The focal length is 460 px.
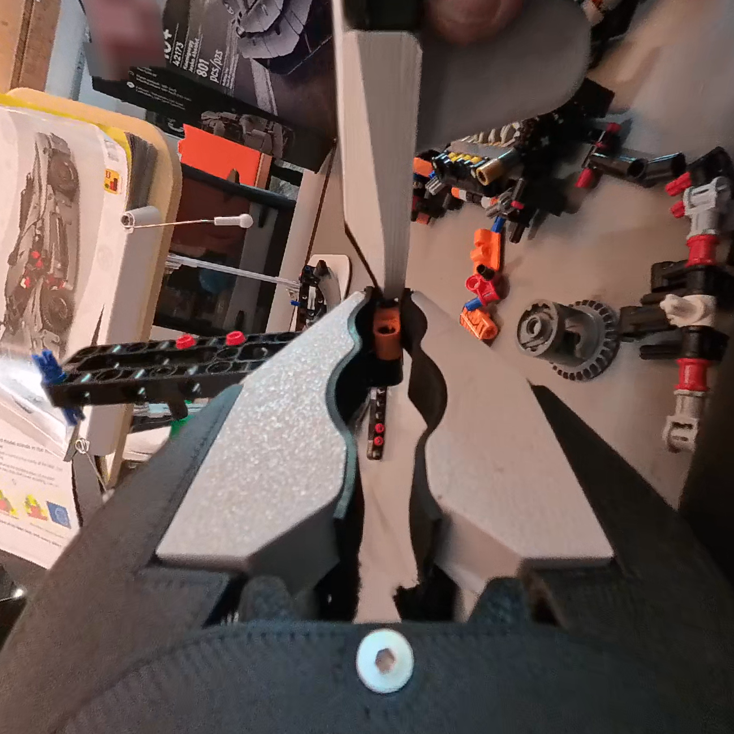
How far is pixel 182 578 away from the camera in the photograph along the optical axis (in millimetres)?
64

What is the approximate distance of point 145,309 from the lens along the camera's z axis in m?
0.381

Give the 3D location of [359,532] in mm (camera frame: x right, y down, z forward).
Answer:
(-3, 102, 293)

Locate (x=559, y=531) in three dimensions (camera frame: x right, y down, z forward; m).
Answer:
(0.028, 0.024, 0.066)

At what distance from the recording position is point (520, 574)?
2.46 inches

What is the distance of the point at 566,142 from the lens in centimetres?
18.0

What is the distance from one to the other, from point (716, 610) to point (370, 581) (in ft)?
0.788

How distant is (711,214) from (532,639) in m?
0.116

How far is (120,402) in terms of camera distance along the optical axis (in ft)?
0.449

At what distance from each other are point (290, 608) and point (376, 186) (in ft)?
0.281

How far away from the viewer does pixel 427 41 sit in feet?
0.307

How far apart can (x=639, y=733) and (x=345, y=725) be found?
2.8cm

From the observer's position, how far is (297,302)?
0.439 metres

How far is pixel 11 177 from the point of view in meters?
0.407

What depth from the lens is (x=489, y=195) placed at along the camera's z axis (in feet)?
0.607

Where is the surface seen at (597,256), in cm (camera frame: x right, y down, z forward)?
(8.4, -4.1, 15.9)
